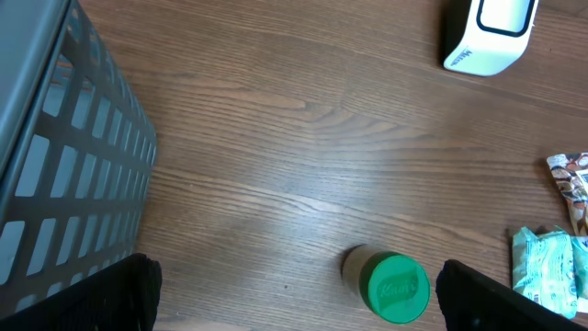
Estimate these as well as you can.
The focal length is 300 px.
How far are the fingers' ends from the grey grid basket seen at <64, 184>?

12.8 centimetres

